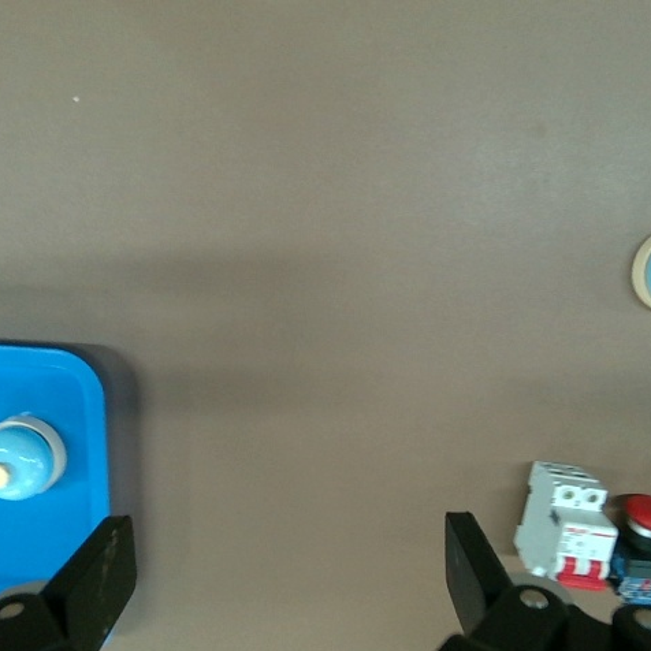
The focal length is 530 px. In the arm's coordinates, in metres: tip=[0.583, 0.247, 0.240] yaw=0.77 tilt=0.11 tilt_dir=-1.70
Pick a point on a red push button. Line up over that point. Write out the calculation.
Red push button: pixel (650, 525)
Where the gripper would land: (334, 350)
Error right in the picture ≈ 0.230 m
Error up in the picture ≈ -0.126 m
Picture right, in the arm's axes = (cos(yaw), sin(yaw)) = (cos(0.77), sin(0.77)) = (0.718, 0.696)
Picture up, in the arm's axes = (-sin(yaw), cos(yaw)) = (-0.696, 0.718)
Move = error right × picture right + error up × picture up = 0.230 × (0.718, 0.696) + (-0.126) × (-0.696, 0.718) = (0.253, 0.070) m
Goal = tip + move = (0.583, 0.247) + (0.253, 0.070) = (0.836, 0.317) m
Length of the move = √(0.253² + 0.070²) = 0.263 m
Lined up to begin with (within 0.02 m)? 0.263 ≥ 0.02, so no
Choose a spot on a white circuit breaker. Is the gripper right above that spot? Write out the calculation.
White circuit breaker: pixel (568, 540)
Where the gripper would land: (334, 350)
Error right in the picture ≈ 0.158 m
Error up in the picture ≈ -0.117 m
Picture right, in the arm's axes = (cos(yaw), sin(yaw)) = (cos(0.77), sin(0.77)) = (0.718, 0.696)
Picture up, in the arm's axes = (-sin(yaw), cos(yaw)) = (-0.696, 0.718)
Move = error right × picture right + error up × picture up = 0.158 × (0.718, 0.696) + (-0.117) × (-0.696, 0.718) = (0.195, 0.026) m
Goal = tip + move = (0.583, 0.247) + (0.195, 0.026) = (0.778, 0.273) m
Length of the move = √(0.195² + 0.026²) = 0.197 m
Lined up (within 0.02 m)? 0.197 ≥ 0.02, so no
